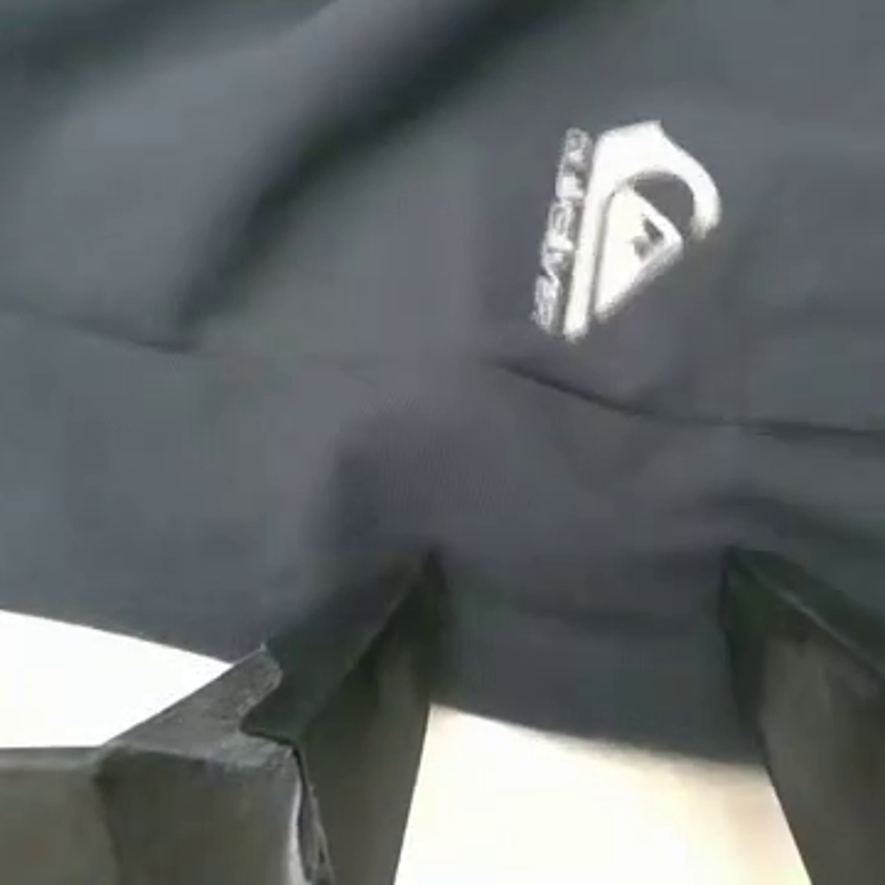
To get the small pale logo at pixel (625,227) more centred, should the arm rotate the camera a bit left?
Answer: no
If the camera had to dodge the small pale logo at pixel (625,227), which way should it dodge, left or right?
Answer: left
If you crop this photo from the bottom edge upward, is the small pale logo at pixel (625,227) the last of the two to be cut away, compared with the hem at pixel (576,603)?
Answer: yes
